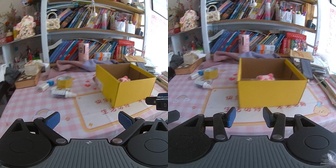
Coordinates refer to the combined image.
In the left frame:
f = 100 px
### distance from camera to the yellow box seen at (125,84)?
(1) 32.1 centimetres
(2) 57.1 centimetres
1

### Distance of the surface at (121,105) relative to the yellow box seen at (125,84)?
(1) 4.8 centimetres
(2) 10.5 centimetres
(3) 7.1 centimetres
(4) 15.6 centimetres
2

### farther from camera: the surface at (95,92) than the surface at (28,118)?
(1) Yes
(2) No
1

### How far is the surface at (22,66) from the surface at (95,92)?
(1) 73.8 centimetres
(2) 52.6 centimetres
1

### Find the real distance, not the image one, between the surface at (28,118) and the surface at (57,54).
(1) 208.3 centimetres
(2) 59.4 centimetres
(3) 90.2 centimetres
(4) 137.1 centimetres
2

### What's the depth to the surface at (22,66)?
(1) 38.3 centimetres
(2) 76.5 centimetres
2

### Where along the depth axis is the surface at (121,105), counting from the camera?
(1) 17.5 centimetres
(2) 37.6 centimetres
2

